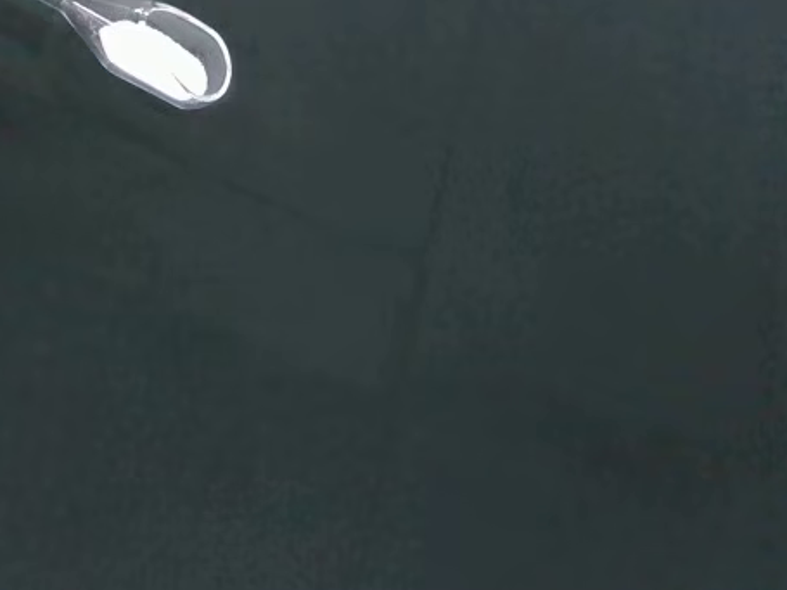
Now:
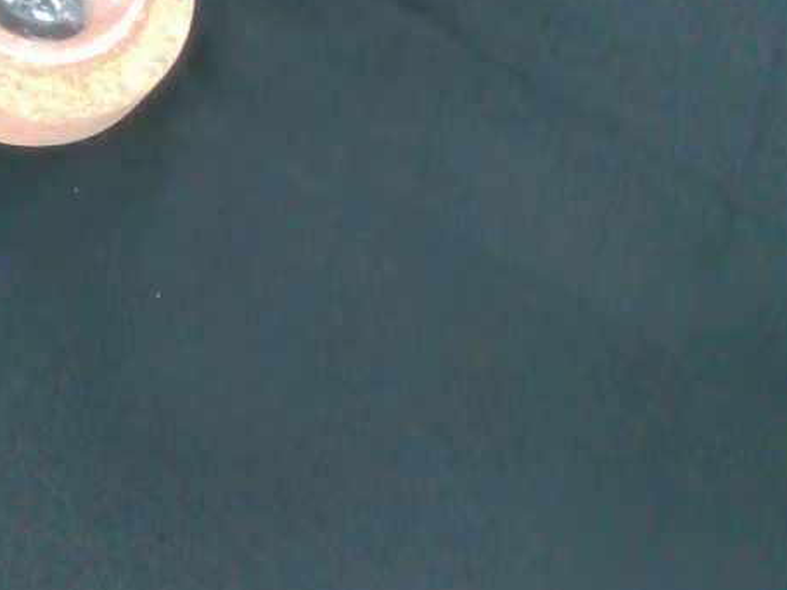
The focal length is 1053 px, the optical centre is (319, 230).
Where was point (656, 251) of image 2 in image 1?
[358, 313]
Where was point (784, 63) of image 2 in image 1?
[458, 153]
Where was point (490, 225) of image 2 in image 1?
[212, 305]
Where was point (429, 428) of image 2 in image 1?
[167, 474]
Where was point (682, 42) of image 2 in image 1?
[369, 144]
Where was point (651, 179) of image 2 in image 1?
[350, 255]
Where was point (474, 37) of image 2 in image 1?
[189, 156]
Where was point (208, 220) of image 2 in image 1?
out of view
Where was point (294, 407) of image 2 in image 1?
[46, 469]
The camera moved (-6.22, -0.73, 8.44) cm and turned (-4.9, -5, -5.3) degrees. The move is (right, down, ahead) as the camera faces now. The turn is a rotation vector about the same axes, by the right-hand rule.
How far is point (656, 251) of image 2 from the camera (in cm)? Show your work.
In image 1: (358, 313)
Lens distortion: small
Corrected for the turn = (358, 313) rotated by (4.9, 5, 5.3) degrees = (446, 231)
Shift in x = 446 - 656 = -210 px
Pixels from centre = 446 - 319 = 127 px
Depth = (focal length · move right - pixels from centre · move ahead) / shift = (1053 · (-6.22) - 127 · 8.44) / (-210) = (-6549.66 - 1071.88) / (-210) = -7621.54 / (-210) = 36.3 cm
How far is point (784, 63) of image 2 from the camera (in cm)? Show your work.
In image 1: (458, 153)
Lens distortion: small
Corrected for the turn = (458, 153) rotated by (4.9, 5, 5.3) degrees = (566, 78)
Shift in x = 566 - 784 = -218 px
Pixels from centre = 566 - 319 = 247 px
Depth = (focal length · move right - pixels from centre · move ahead) / shift = (1053 · (-6.22) - 247 · 8.44) / (-218) = (-6549.66 - 2084.68) / (-218) = -8634.34 / (-218) = 39.6 cm
